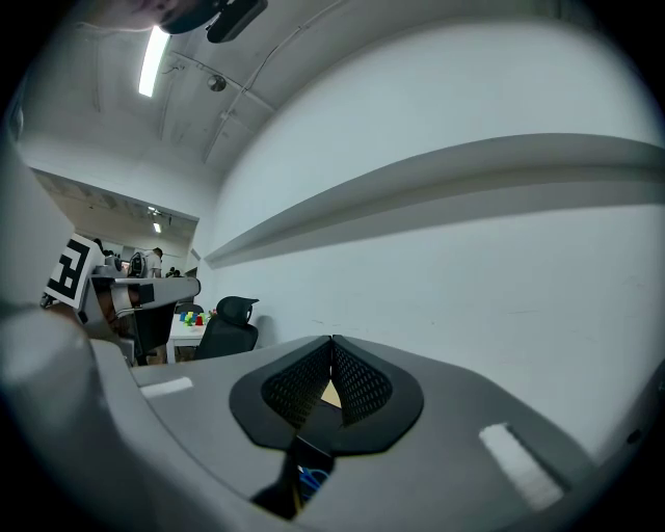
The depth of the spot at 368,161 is 43.8 centimetres.
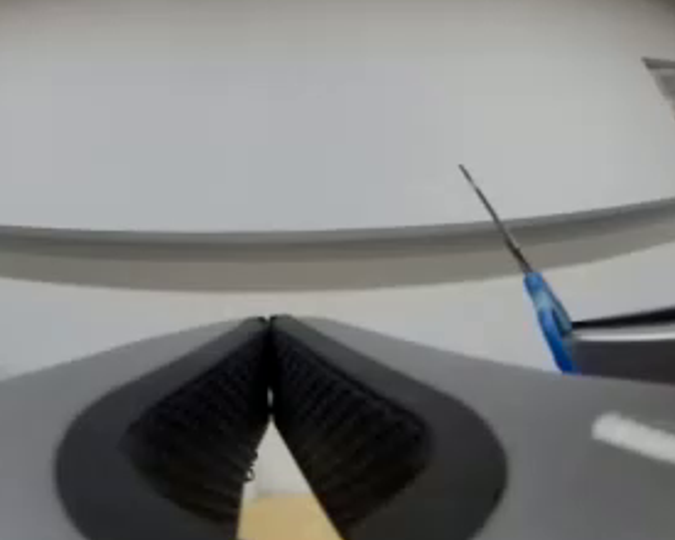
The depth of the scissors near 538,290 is 20.9 centimetres.
